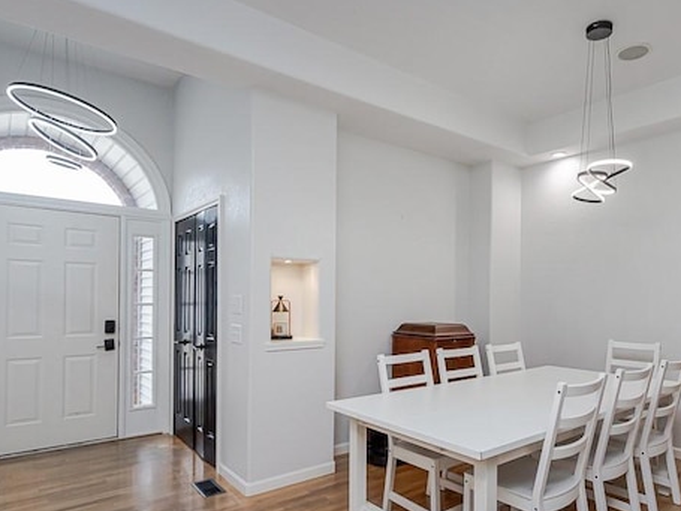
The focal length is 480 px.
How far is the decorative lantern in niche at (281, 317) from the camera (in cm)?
372.1
